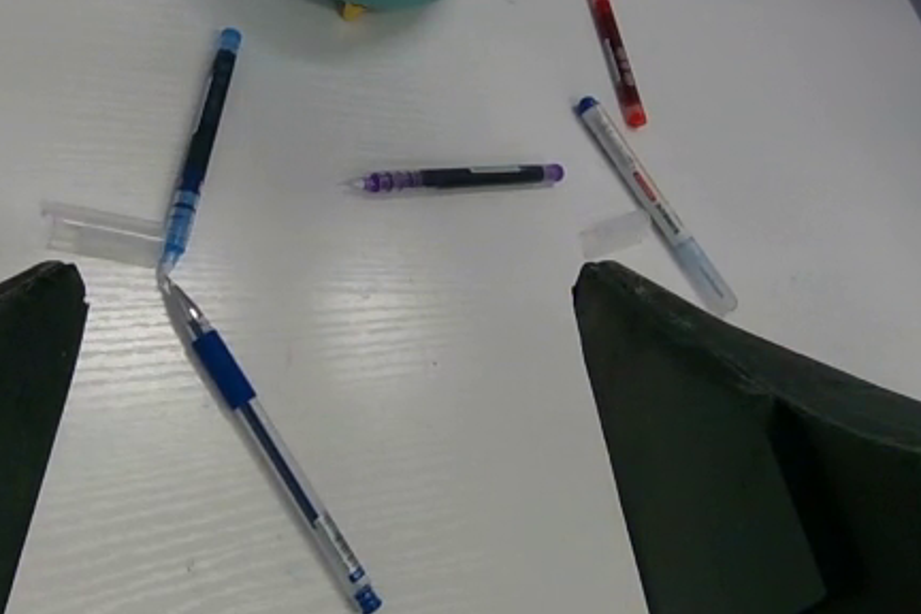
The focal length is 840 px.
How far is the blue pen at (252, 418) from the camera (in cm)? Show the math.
Actual span ≈ 13.8 cm
Opposite edges: (164, 276), (373, 610)
Span in pixels = sqrt((373 - 164)^2 + (610 - 276)^2) = 394 px
Depth = focal length * actual span / span in pixels = 840 * 13.8 / 394 = 29.4 cm
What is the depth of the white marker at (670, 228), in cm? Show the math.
Actual span ≈ 13.3 cm
Opposite edges: (582, 103), (729, 313)
Span in pixels = sqrt((729 - 582)^2 + (313 - 103)^2) = 256 px
Depth = focal length * actual span / span in pixels = 840 * 13.3 / 256 = 43.6 cm
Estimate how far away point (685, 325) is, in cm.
10.8
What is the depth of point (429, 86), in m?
0.413
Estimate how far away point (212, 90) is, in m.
0.347
